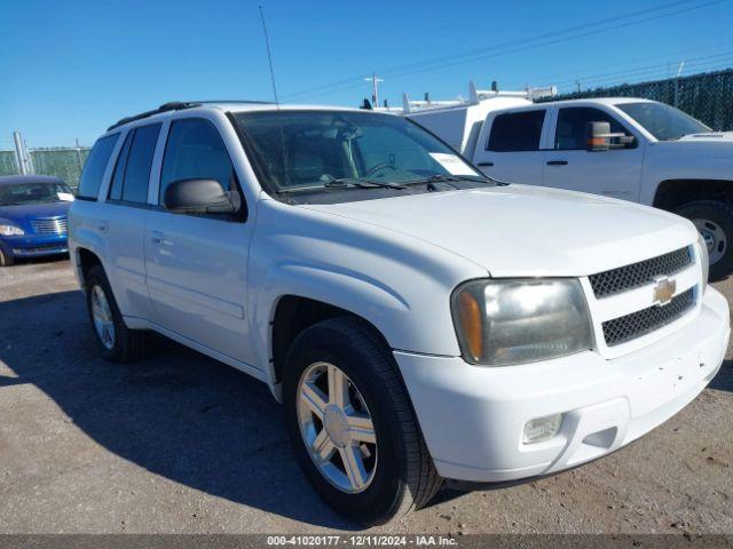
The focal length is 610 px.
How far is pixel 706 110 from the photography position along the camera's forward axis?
12.1 metres

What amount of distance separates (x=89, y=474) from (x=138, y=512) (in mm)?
543

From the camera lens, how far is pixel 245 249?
2.97 meters

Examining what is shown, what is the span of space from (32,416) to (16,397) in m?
0.48

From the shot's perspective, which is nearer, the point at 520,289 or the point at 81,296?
the point at 520,289

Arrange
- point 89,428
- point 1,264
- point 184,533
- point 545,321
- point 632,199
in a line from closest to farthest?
point 545,321 → point 184,533 → point 89,428 → point 632,199 → point 1,264

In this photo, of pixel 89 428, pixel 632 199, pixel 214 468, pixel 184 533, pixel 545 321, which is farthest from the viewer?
pixel 632 199

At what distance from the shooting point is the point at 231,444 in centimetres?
344

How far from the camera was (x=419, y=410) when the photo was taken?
217 cm

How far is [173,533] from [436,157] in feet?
8.57

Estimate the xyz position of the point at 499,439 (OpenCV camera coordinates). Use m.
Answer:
(0.44, 0.55, 2.04)

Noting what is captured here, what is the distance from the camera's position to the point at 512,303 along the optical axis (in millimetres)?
2143

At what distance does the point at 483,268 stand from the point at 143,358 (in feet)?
11.9

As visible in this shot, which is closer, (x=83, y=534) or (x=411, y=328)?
(x=411, y=328)

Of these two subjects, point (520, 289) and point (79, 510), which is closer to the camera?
point (520, 289)

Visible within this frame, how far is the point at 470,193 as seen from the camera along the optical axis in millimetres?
3285

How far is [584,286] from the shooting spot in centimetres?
221

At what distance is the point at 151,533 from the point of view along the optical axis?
8.77ft

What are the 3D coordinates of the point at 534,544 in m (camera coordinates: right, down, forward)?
(0.67, 1.08, 2.44)

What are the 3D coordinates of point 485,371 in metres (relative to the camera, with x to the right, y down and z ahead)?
(0.40, 0.33, 2.08)

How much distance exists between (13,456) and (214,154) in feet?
6.71

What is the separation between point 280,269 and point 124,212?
2012mm

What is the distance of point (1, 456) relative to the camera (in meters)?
3.46
